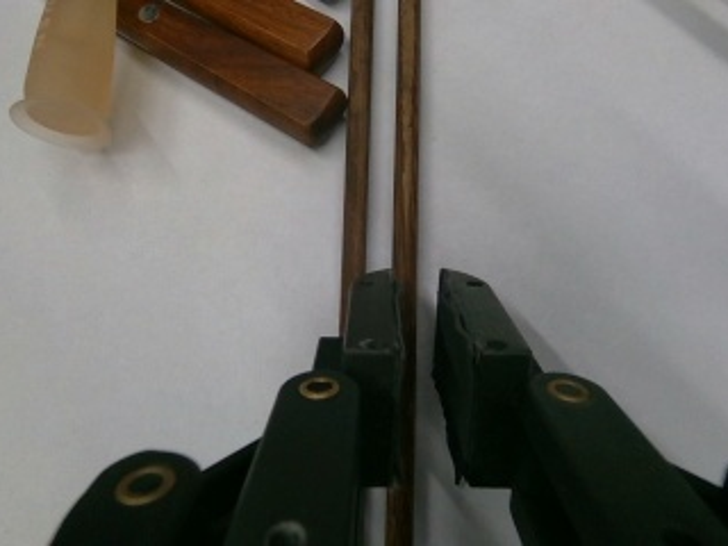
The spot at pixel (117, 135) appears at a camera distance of 134 mm.
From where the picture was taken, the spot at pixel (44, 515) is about 103 mm away.
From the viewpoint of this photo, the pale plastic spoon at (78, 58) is 118 mm away.
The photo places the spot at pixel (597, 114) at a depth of 127 mm.
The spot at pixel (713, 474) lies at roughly 97 mm from the camera.
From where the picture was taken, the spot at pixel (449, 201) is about 122 mm away.
